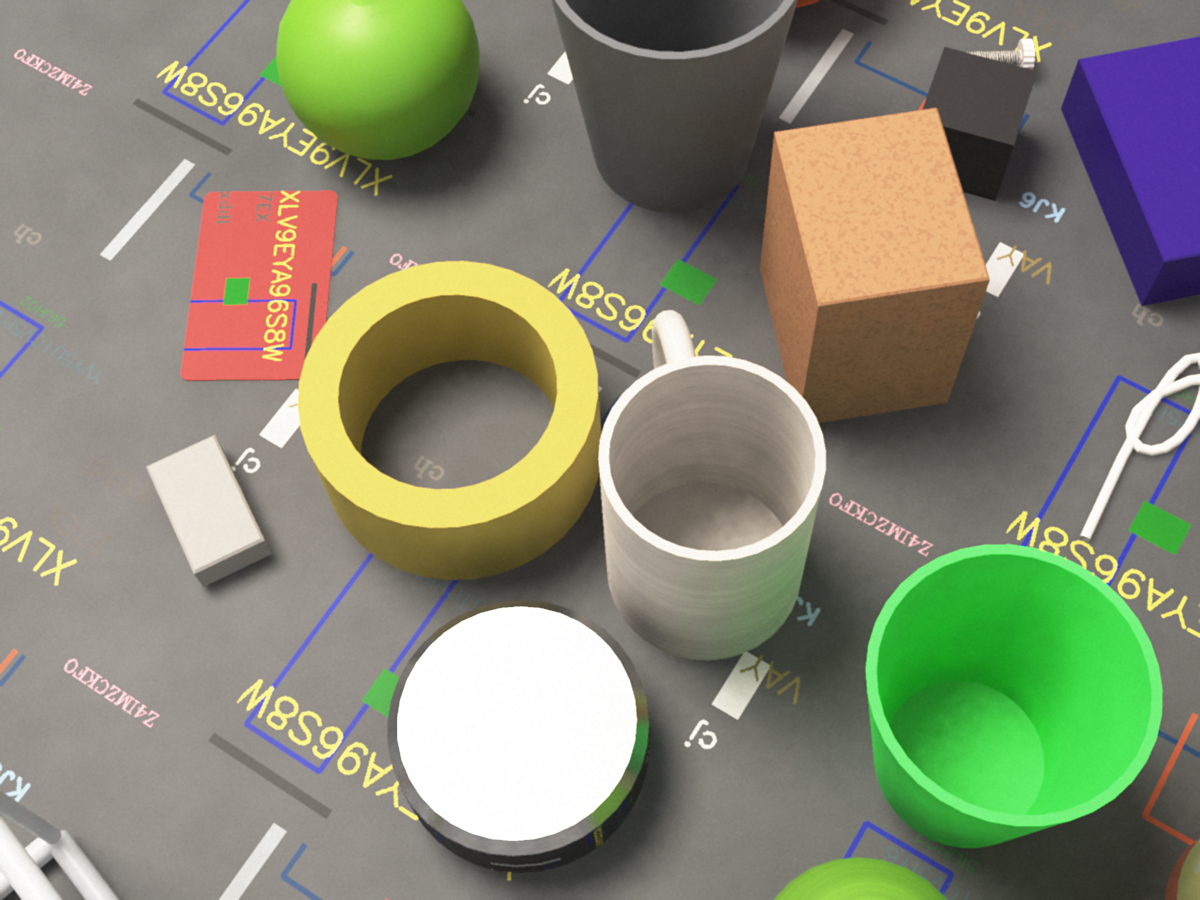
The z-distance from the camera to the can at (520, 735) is 0.524 meters.
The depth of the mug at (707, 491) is 0.593 meters.
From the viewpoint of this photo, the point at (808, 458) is 0.517 meters away.
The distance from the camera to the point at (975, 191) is 0.647 meters.
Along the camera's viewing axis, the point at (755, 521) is 0.587 meters out.
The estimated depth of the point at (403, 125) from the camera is 0.621 meters.
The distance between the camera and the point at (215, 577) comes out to 0.585 meters.
